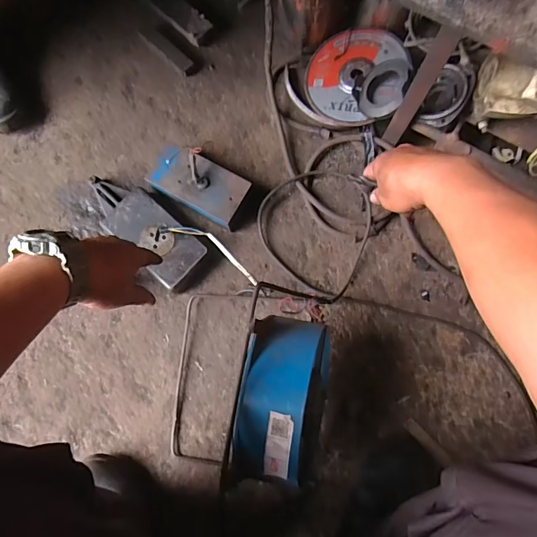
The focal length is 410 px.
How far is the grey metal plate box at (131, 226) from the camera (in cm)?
69.9
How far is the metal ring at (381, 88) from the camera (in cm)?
65.3
